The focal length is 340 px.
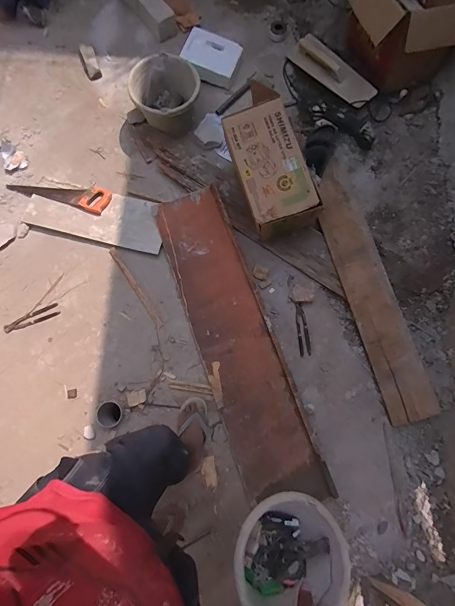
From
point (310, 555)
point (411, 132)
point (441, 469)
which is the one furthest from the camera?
point (411, 132)

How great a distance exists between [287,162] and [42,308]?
1151mm

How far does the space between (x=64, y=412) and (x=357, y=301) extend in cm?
127.2

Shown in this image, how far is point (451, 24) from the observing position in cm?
127.0

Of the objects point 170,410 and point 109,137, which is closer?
point 170,410

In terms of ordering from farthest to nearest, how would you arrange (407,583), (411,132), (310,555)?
(411,132) → (407,583) → (310,555)

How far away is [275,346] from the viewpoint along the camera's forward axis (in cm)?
134.9

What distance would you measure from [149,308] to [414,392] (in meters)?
1.139

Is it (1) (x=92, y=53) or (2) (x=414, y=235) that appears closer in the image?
(2) (x=414, y=235)

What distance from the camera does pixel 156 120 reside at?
1.621m

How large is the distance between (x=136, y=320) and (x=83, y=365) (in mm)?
275

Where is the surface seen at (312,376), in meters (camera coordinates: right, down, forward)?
(0.350, 0.304, 1.421)

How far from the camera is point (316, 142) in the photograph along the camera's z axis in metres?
1.425

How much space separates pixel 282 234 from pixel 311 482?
98.8 centimetres

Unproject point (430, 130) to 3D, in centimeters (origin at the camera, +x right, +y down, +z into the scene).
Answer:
(92.0, -78.1, 156.2)

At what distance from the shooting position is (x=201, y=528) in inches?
50.10

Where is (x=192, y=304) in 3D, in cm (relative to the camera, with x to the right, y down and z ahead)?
(-14.7, 0.5, 144.7)

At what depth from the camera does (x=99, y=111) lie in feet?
5.307

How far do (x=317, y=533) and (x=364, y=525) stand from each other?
0.643 metres

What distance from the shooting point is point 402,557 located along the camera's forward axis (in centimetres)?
128.7

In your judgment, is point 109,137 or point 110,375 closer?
point 110,375

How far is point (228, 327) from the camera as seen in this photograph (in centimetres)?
140.7

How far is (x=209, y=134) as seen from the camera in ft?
5.300
